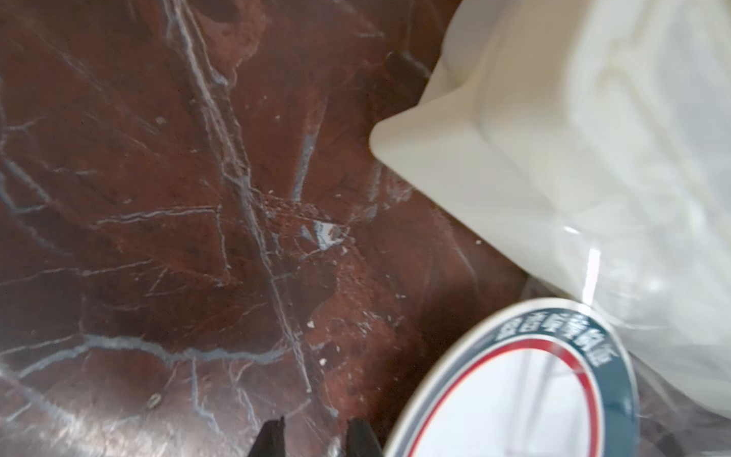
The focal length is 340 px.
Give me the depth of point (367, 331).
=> 14.1 cm
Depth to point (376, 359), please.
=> 14.4 cm
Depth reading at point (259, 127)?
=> 11.3 cm
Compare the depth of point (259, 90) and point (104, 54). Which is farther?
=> point (259, 90)
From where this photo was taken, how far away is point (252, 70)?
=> 11.1 cm
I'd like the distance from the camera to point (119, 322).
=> 9.5 cm
